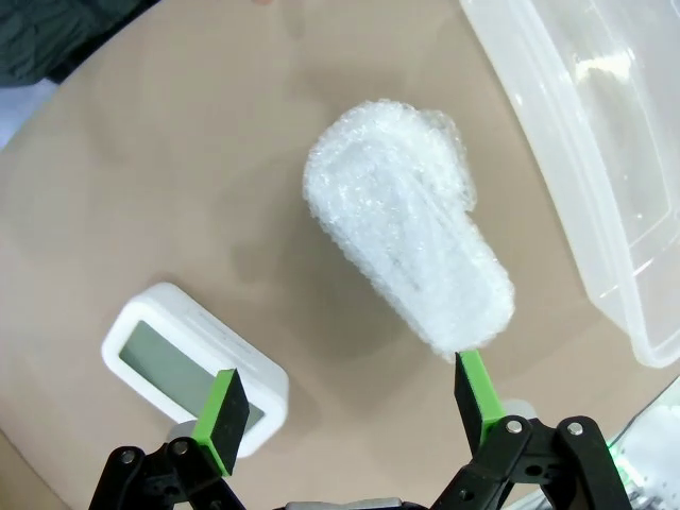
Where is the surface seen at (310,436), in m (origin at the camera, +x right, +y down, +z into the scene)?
(-0.027, 0.151, 0.310)

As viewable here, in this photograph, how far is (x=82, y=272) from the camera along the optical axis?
0.876 feet

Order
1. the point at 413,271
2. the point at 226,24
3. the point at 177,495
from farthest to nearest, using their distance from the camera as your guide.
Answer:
the point at 226,24, the point at 413,271, the point at 177,495

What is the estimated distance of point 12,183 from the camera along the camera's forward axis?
0.244 meters

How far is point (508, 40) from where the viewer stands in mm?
201

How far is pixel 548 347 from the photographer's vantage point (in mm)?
306

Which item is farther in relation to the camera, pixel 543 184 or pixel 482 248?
pixel 543 184

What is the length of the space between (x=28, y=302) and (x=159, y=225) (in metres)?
0.165

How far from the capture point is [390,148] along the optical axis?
181mm

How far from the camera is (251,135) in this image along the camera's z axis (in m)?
0.254

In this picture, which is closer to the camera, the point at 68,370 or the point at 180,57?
the point at 180,57

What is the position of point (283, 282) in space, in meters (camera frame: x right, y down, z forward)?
(-0.043, 0.015, 0.278)

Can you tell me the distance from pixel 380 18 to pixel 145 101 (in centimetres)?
18.2

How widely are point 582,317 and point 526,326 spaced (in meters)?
0.063

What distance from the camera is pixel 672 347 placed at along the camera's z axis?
208 mm

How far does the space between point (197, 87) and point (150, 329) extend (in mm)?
172

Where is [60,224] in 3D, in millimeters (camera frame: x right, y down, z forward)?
(-232, -30, 257)

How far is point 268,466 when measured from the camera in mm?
317

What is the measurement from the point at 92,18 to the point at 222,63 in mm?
214

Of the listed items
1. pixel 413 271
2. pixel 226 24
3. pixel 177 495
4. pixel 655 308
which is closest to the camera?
pixel 177 495

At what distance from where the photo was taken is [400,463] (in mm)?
324

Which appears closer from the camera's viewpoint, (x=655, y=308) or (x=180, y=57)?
(x=180, y=57)

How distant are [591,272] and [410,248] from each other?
0.171 m
